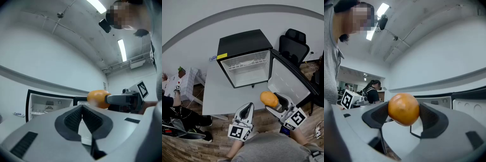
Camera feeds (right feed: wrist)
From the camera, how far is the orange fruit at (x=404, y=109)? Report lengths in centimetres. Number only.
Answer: 7.0
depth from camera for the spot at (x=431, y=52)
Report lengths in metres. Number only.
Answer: 1.025
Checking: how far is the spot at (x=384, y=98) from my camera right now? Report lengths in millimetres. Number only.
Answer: 2328
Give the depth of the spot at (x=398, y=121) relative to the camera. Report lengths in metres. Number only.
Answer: 0.071
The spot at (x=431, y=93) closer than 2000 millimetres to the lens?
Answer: Yep
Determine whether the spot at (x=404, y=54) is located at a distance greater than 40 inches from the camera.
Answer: Yep
